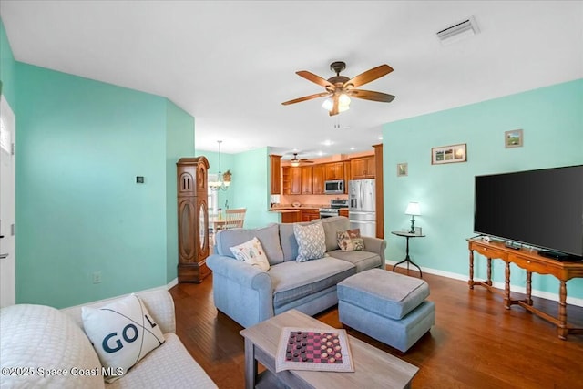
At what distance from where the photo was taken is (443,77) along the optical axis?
9.32 feet

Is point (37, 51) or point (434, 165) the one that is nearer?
point (37, 51)

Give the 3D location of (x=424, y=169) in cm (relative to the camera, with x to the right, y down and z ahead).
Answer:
(228, -42, 421)

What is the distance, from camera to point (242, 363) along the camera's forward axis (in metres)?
1.99

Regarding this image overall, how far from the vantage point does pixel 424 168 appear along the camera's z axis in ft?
13.8

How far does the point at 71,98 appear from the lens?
9.11 feet

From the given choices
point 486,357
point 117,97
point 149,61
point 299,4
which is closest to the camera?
point 299,4

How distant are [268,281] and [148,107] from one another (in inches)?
110

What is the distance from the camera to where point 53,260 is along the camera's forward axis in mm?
2660

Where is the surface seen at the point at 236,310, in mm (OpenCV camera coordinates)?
(-558, 1170, 2498)

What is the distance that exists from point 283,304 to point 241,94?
8.57 feet

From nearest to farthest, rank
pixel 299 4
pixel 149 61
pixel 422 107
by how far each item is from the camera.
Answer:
pixel 299 4 < pixel 149 61 < pixel 422 107

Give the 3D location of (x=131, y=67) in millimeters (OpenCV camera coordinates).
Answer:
(-1686, -1335, 2604)

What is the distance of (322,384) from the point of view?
3.82ft

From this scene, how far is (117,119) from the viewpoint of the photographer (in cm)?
307

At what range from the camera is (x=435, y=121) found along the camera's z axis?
160 inches

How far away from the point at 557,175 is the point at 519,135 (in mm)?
1086

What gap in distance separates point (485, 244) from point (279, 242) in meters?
2.60

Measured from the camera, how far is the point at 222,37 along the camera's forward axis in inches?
82.1

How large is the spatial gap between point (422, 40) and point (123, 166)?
11.6 feet

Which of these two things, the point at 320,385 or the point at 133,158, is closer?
the point at 320,385

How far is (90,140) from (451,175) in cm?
500

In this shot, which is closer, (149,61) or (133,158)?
(149,61)
